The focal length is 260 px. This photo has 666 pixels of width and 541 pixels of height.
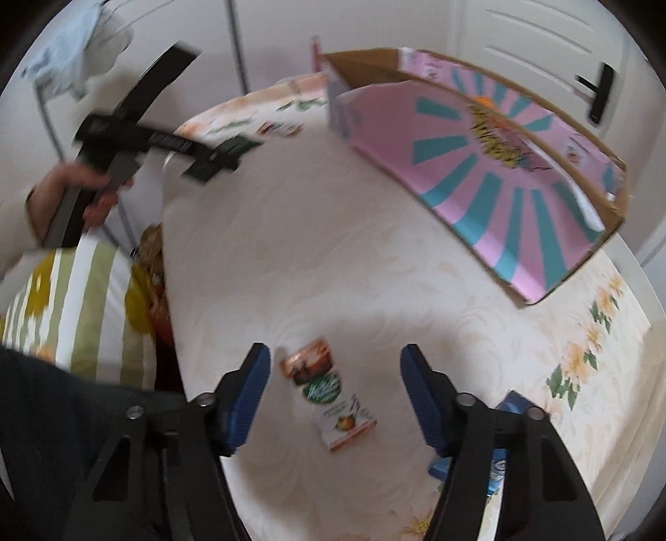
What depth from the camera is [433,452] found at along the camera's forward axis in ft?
0.338

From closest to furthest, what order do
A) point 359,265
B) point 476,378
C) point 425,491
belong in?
point 425,491, point 476,378, point 359,265

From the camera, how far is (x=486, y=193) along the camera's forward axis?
13.7 cm

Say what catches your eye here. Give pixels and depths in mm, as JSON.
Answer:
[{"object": "small orange snack packet", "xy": [329, 395], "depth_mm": 118}]

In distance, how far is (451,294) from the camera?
5.93 inches

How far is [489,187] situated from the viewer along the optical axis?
13.2cm

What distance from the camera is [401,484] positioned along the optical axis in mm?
96

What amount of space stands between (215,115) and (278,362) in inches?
16.49

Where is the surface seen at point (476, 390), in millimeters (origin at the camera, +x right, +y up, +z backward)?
(80, -60, -118)

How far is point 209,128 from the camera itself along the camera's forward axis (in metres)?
0.315

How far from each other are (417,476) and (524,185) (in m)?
0.167

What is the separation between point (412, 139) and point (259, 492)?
0.252 m

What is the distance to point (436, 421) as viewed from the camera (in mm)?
68

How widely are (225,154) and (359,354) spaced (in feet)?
0.663

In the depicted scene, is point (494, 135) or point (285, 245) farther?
point (285, 245)

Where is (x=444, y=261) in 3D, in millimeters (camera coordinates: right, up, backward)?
(76, 15, -164)

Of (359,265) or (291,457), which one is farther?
(359,265)

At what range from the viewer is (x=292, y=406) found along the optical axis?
0.392ft
